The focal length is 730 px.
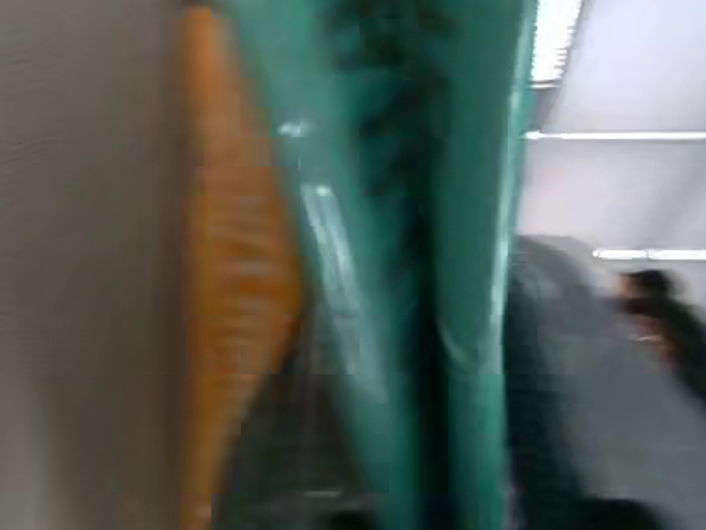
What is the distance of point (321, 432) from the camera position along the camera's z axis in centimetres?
6.3

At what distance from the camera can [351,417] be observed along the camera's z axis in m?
0.062

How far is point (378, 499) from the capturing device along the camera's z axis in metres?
0.061

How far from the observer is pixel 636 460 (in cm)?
5.8

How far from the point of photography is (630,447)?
5.9 centimetres

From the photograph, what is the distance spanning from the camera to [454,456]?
0.214ft

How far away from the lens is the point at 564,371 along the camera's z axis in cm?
6.3
